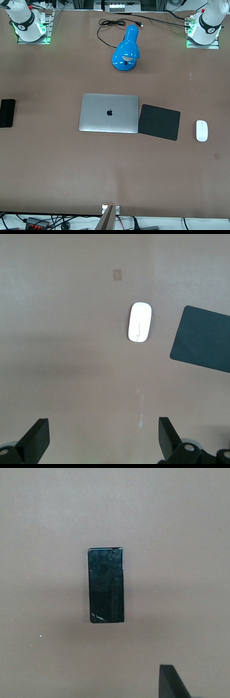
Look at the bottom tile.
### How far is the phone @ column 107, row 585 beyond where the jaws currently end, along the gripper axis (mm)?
412 millimeters more.

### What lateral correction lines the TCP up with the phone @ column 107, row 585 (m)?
Approximately 0.032 meters to the right.

